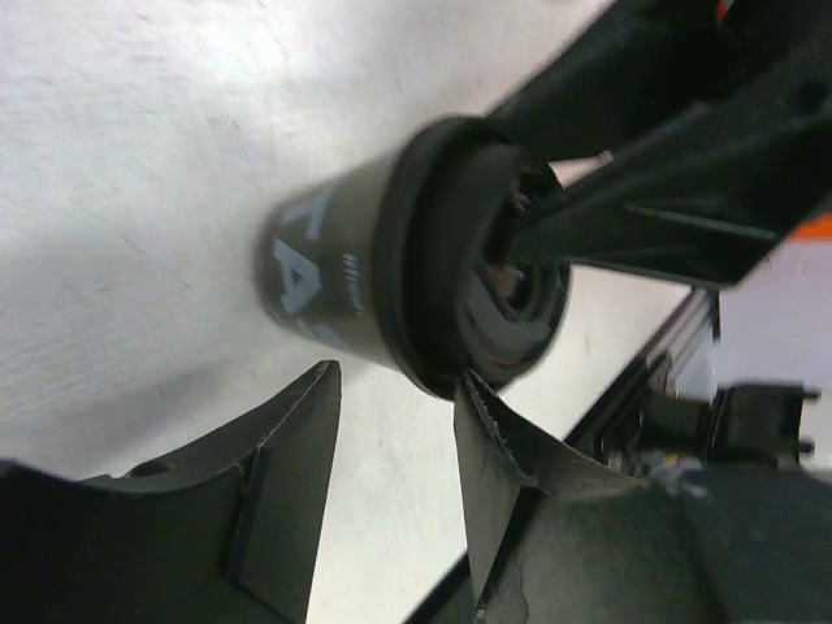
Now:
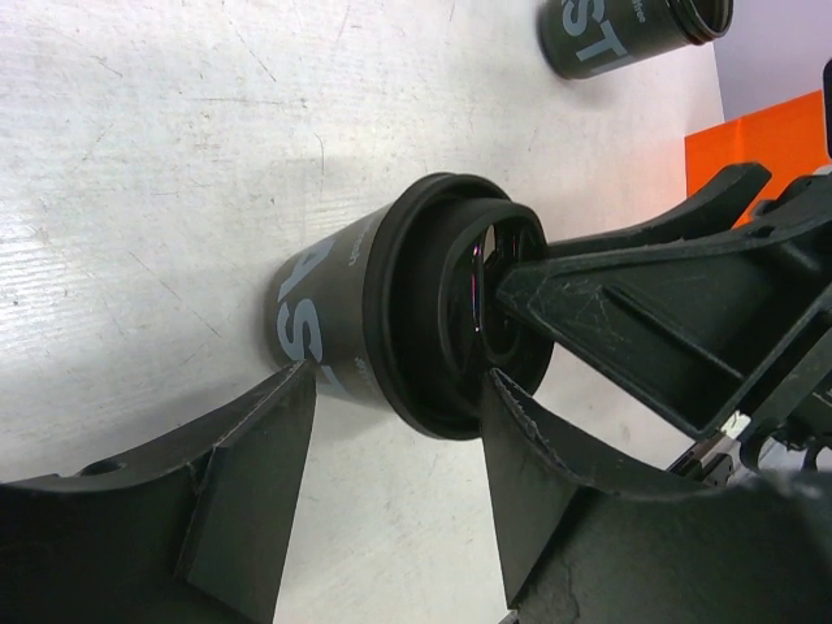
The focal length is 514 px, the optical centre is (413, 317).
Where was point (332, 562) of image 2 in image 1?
[332, 505]
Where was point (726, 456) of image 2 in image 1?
[665, 358]
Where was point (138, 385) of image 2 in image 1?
[109, 356]
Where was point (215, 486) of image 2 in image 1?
on the gripper
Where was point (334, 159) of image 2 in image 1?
[300, 70]
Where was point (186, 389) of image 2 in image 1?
[164, 353]
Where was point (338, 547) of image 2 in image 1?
[337, 491]
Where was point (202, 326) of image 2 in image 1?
[173, 281]
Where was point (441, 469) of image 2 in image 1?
[428, 401]
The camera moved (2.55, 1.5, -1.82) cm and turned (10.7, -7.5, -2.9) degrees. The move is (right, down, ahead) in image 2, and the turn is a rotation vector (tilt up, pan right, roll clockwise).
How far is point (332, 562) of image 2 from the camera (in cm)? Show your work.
In image 1: (332, 505)
Lens distortion: small
Corrected for the turn = (332, 505) rotated by (-10.7, 7.5, 2.9) degrees = (383, 617)
Shift in y = 617 − 562 = 55 px
Pixels from centre = 617 − 317 = 300 px
Depth = (focal length × move down − pixels from centre × move ahead) / shift = (514 × 1.5 − 300 × (-1.82)) / 55 = (771 − (-546)) / 55 = 1317 / 55 = 23.9 cm
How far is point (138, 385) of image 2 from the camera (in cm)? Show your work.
In image 1: (109, 356)
Lens distortion: small
Corrected for the turn = (109, 356) rotated by (-10.7, 7.5, 2.9) degrees = (183, 436)
Shift in y = 436 − 385 = 51 px
Pixels from centre = 436 − 317 = 119 px
Depth = (focal length × move down − pixels from centre × move ahead) / shift = (514 × 1.5 − 119 × (-1.82)) / 51 = (771 − (-216.58)) / 51 = 987.58 / 51 = 19.4 cm
